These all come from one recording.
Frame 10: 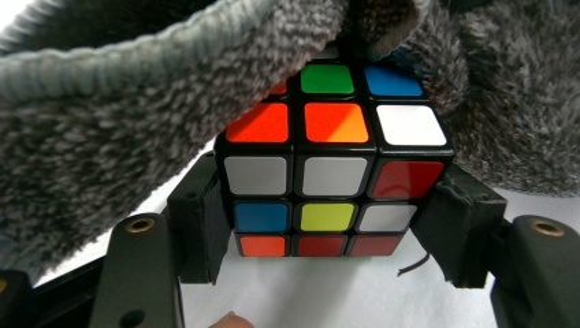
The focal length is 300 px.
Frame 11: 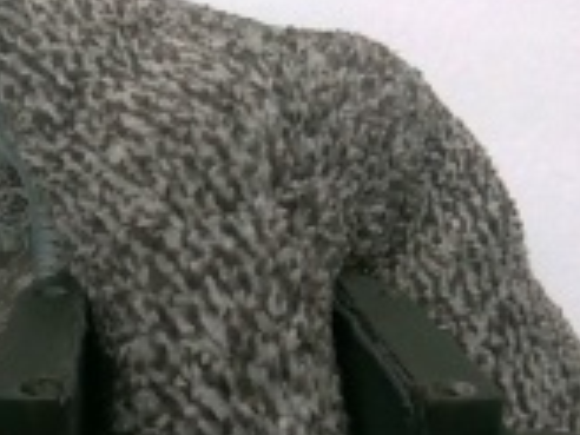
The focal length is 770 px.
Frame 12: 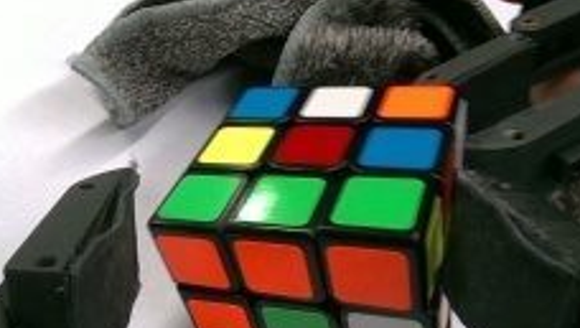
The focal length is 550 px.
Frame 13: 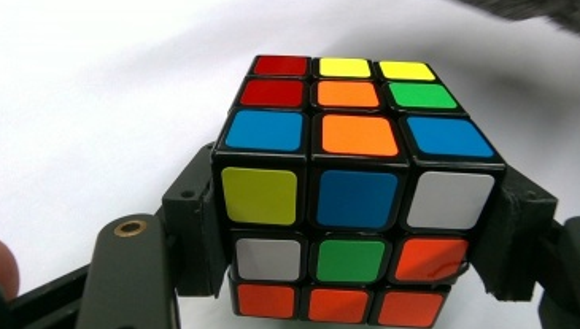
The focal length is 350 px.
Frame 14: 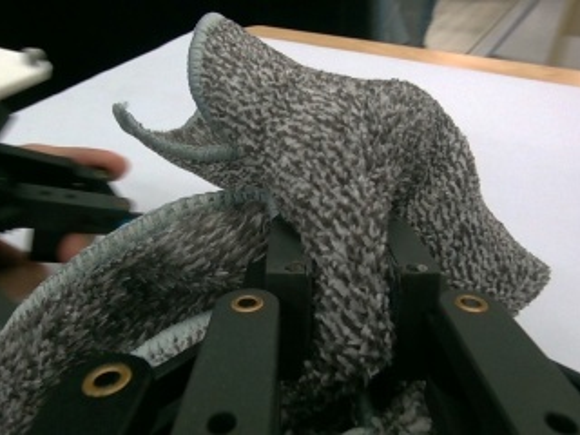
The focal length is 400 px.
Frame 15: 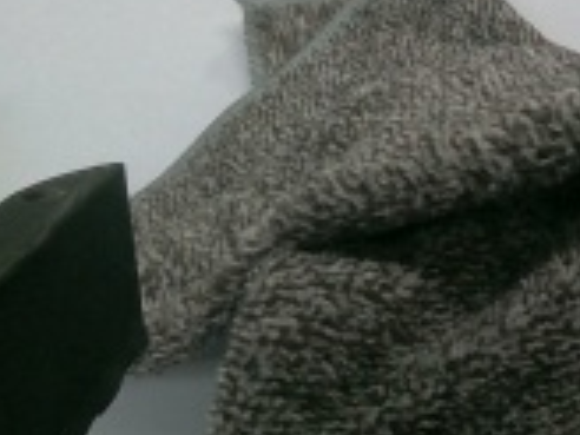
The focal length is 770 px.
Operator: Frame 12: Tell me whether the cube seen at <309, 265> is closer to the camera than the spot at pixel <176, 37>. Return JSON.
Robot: {"result": true}
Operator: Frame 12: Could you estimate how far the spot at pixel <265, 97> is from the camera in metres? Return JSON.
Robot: {"result_m": 0.138}
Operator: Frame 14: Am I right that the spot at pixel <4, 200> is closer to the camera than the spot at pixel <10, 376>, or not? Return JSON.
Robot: {"result": false}
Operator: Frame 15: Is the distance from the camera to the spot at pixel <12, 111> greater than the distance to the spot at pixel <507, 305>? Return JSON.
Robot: {"result": true}
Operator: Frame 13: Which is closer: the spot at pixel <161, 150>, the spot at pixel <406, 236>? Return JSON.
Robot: {"result": "spot at pixel <406, 236>"}
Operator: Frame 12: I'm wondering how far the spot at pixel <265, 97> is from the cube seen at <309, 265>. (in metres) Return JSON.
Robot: {"result_m": 0.057}
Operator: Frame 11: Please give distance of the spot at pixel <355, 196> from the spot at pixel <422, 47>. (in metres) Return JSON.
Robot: {"result_m": 0.143}
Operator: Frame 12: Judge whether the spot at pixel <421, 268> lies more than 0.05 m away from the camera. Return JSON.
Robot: {"result": true}
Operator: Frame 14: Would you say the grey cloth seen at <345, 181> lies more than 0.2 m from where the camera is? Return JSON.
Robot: {"result": false}
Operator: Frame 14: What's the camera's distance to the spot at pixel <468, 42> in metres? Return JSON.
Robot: {"result_m": 2.055}
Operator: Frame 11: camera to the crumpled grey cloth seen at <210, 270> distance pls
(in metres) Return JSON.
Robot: {"result_m": 0.086}
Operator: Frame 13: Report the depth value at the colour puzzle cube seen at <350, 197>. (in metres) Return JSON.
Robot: {"result_m": 0.062}
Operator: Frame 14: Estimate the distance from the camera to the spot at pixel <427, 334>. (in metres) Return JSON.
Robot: {"result_m": 0.073}
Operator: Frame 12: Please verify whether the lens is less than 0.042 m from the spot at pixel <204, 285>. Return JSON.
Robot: {"result": false}
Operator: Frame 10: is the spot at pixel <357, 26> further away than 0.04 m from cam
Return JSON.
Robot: {"result": true}
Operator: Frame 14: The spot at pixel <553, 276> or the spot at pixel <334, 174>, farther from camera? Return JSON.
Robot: {"result": "spot at pixel <553, 276>"}
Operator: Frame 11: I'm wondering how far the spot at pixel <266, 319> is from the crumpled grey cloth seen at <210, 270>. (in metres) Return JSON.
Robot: {"result_m": 0.008}
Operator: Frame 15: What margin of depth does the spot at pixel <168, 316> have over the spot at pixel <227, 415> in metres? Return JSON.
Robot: {"result_m": 0.053}
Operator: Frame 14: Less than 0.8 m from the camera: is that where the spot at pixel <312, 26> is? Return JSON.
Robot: {"result": false}
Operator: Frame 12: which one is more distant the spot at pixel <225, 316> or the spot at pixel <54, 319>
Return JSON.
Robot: {"result": "spot at pixel <225, 316>"}
